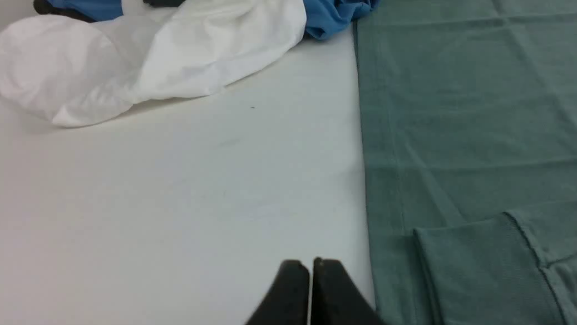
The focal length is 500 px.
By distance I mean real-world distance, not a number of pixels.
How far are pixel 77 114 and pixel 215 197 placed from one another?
0.153 m

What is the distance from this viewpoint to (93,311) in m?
0.274

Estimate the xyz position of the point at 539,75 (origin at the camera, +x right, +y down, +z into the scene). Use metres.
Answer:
(0.201, -0.070, 0.401)

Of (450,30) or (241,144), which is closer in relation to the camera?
(241,144)

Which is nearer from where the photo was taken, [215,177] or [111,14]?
[215,177]

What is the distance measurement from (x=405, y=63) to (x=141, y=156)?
0.237 meters

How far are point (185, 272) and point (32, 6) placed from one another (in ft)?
1.729

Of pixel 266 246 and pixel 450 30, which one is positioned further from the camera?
pixel 450 30

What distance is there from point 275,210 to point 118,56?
24.3 centimetres

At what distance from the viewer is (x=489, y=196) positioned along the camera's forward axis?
1.008ft

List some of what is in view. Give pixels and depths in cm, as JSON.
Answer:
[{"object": "sleeve cuff", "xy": [476, 280], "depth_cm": 26.1}]

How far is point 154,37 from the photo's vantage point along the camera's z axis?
429 millimetres

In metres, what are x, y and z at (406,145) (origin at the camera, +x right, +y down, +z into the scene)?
(0.084, -0.012, 0.356)

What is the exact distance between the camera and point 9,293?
0.953ft

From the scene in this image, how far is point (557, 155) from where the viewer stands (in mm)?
330

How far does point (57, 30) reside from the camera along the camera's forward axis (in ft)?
1.594

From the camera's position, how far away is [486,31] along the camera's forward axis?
46.8 cm

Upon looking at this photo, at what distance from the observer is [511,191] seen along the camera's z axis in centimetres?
30.8
